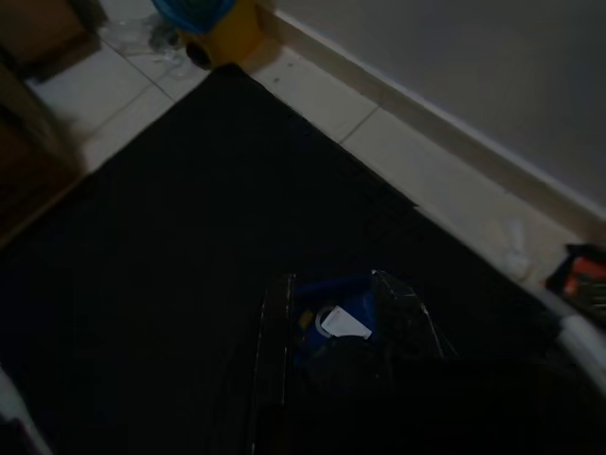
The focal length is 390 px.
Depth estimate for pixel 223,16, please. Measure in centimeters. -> About 90.3 centimeters.
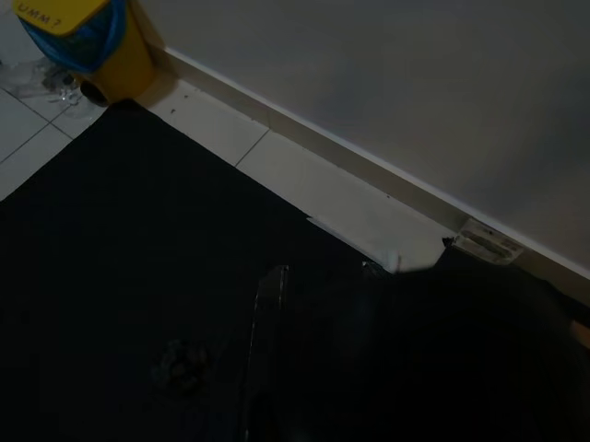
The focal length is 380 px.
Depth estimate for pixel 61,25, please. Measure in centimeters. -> About 82.2 centimeters.
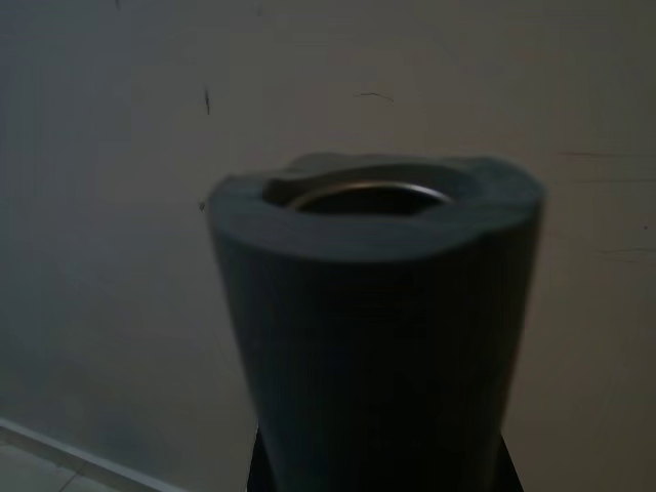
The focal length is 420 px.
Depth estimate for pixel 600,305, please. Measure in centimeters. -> About 28.2 centimeters.
